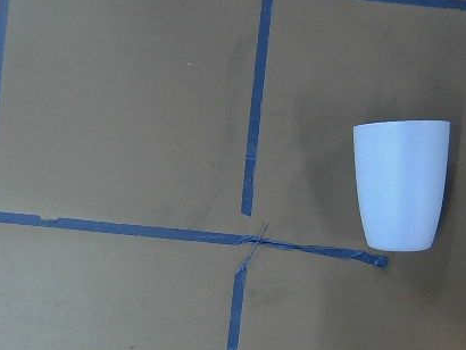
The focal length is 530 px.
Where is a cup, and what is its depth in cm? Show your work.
Pixel: (400, 155)
Opposite edges: (401, 121), (401, 250)
Size in pixels = 250 − 121 = 129 px
Physical size ≈ 10.7 cm
Depth = focal length × physical size / size in pixels = 530 × 10.7 / 129 = 44.0 cm
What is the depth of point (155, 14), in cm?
48.8
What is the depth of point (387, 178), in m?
0.436
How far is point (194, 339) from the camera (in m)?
0.493
